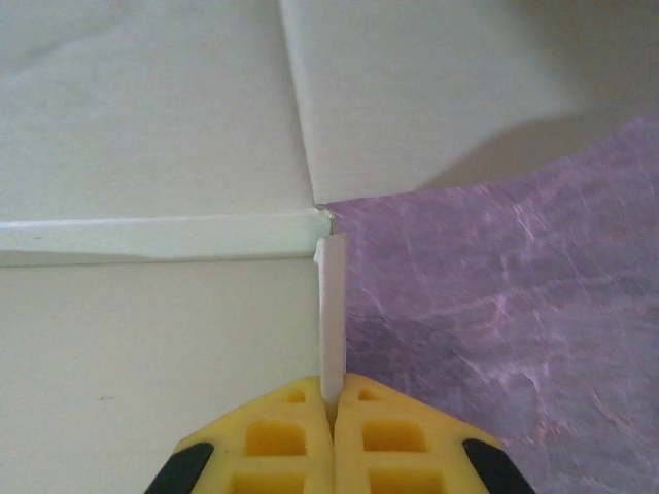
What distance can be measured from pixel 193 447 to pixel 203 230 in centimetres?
6.4

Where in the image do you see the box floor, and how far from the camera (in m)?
(154,350), 0.119 m

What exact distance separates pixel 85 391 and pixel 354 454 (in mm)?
95

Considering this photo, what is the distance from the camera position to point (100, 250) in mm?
121

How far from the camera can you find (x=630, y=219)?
0.577ft

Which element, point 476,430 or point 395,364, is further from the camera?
point 395,364

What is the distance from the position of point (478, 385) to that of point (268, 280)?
0.106 meters

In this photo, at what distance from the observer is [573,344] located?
167 mm

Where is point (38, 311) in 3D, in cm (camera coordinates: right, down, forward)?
(-9.1, 2.1, 12.3)

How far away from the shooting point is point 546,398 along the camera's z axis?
6.43 inches

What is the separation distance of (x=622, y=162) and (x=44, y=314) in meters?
0.238

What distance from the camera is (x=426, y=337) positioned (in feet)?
0.595

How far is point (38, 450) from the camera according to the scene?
0.113m

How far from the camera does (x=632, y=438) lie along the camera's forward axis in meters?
0.153

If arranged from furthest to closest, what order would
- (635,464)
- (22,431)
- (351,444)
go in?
(635,464) > (22,431) > (351,444)

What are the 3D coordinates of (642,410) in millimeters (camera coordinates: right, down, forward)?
(120, 65, 155)

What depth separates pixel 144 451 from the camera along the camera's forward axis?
112 mm

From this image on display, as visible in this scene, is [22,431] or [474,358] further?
[474,358]
